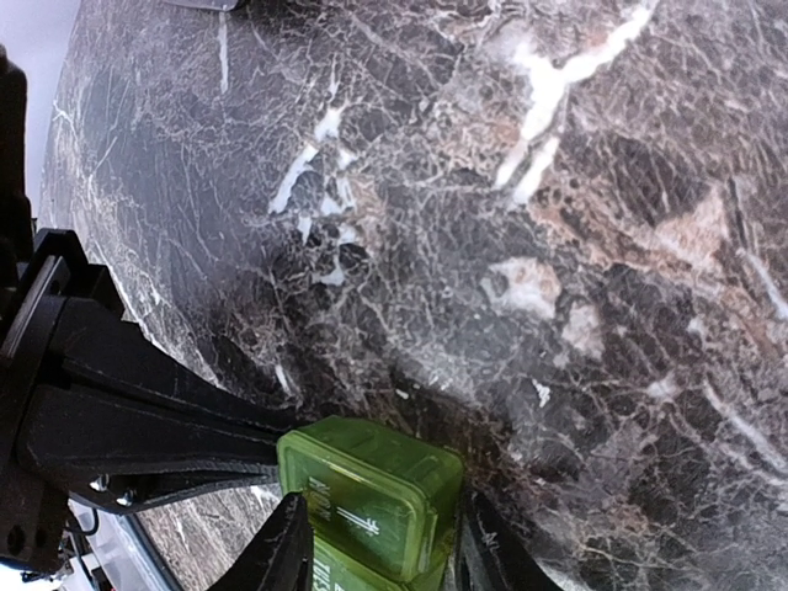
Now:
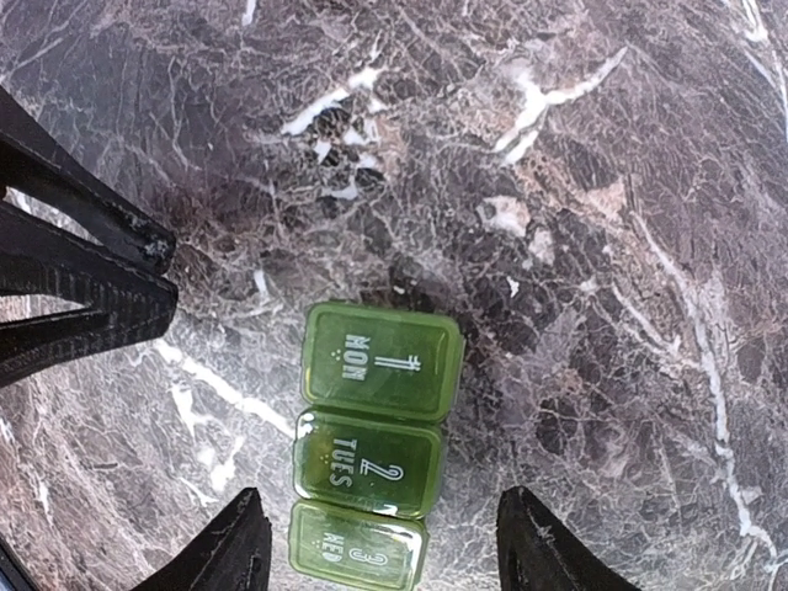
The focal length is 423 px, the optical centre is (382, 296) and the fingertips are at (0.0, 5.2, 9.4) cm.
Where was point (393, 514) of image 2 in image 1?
out of view
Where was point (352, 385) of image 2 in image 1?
[321, 521]
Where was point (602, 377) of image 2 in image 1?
[680, 517]
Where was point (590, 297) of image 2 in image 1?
[665, 405]
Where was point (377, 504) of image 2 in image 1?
out of view
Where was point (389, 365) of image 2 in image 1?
[350, 518]
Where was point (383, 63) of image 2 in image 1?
[344, 96]
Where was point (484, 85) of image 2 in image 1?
[467, 85]
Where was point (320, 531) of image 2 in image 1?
out of view
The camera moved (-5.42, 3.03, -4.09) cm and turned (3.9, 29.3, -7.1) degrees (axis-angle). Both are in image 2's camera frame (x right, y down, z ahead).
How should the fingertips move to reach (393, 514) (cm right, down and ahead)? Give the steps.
Match in image 1: out of view, so can't triangulate
Estimated depth ≈ 10.6 cm
Right of the camera ≈ 0.3 cm
Down from the camera ≈ 6.0 cm
From the fingertips = (right, down, depth) − fingertips = (0.3, 6.0, 10.6) − (0.0, 5.2, 9.4) = (0.3, 0.8, 1.2) cm
Between the fingers? maybe
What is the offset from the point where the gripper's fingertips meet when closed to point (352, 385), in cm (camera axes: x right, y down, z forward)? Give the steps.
Match in image 1: (321, 521)
Lens distortion: large, but it has little effect on this depth
Corrected for the turn = (321, 521) rotated by (-3.9, -29.3, 7.1) degrees = (4, 602)
Parallax in x = 4 − 352 = -348 px
Pixels from centre = 4 − 382 = -378 px
Depth = (focal length × move right − pixels from centre × move ahead) ÷ parallax = (423 × (-5.42) − (-378) × (-4.09)) ÷ (-348) = (-2292.66 − 1546.02) ÷ (-348) = -3838.68 ÷ (-348) = 11.0 cm
Right of the camera = (x − centre x) × depth ÷ focal length = (352 − 382) × 11.0 ÷ 423 = -0.8 cm
Down from the camera = (y − centre y) × depth ÷ focal length = (385 − 296) × 11.0 ÷ 423 = 2.3 cm
From the fingertips = (right, down, depth) − fingertips = (-0.8, 2.3, 11.0) − (0.0, 5.2, 9.4) = (-0.8, -2.9, 1.6) cm
Between the fingers? no
